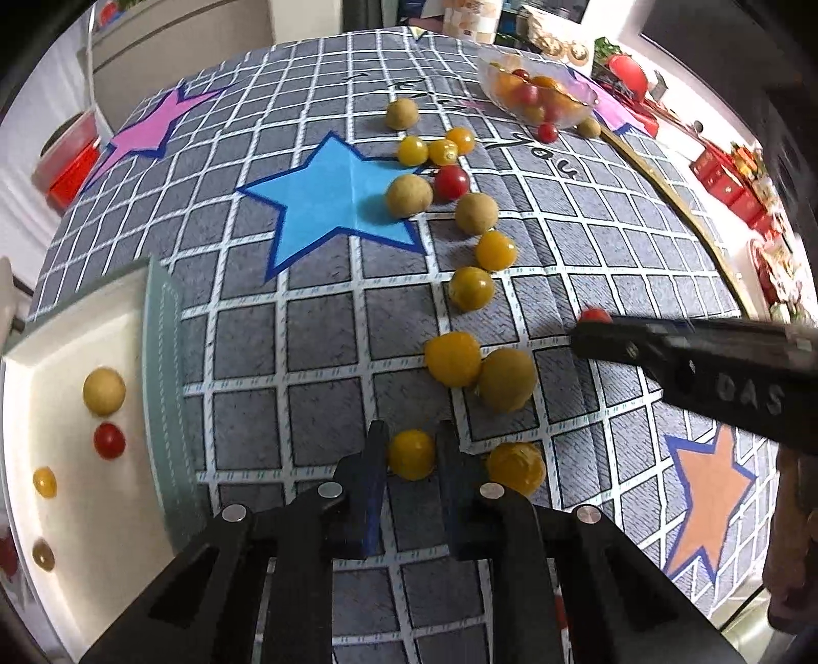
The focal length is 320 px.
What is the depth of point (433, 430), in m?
0.134
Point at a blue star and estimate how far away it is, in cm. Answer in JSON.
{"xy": [333, 194], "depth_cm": 17.3}
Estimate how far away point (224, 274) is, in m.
0.149
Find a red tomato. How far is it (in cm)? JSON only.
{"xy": [450, 181], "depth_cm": 16.4}
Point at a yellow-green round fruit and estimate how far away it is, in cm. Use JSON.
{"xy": [506, 381], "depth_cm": 12.3}
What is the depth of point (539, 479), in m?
0.114
